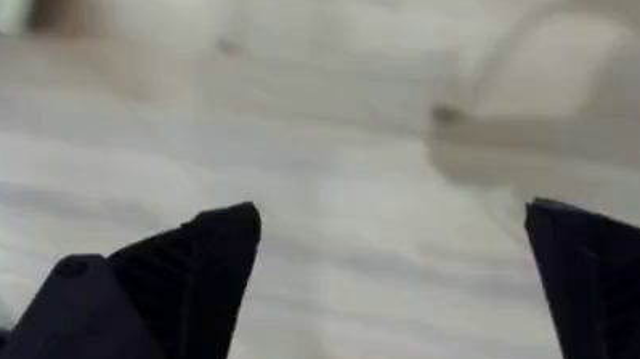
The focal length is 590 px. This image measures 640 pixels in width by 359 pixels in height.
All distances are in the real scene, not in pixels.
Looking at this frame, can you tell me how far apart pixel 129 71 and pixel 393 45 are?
0.23 m

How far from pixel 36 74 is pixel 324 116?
10.43 inches

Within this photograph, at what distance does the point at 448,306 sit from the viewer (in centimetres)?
45.8

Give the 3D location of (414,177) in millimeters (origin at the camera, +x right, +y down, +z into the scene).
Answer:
(73, -2, 446)

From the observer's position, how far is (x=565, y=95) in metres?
0.40

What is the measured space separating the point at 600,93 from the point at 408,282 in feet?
0.67

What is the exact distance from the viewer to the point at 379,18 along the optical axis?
1.408 feet

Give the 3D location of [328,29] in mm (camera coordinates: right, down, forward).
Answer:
(7, -113, 444)

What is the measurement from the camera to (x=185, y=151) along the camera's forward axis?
509 mm

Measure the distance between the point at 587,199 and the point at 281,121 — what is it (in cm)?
24.1

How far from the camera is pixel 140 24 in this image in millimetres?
497

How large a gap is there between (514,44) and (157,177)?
31.5cm

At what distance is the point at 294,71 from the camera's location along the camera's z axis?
46.1 centimetres

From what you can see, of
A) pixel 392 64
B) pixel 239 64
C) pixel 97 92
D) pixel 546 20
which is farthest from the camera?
pixel 97 92

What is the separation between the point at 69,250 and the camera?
575 mm

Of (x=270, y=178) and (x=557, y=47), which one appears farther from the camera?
(x=270, y=178)

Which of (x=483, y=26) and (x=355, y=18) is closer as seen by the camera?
(x=483, y=26)

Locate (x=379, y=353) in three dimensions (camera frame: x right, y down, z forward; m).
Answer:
(0.050, 0.145, 0.487)

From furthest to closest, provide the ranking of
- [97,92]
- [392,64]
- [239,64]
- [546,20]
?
[97,92] > [239,64] > [392,64] > [546,20]

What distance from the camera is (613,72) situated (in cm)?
38.2

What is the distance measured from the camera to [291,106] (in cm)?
46.8

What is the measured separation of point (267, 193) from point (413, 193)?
0.401ft
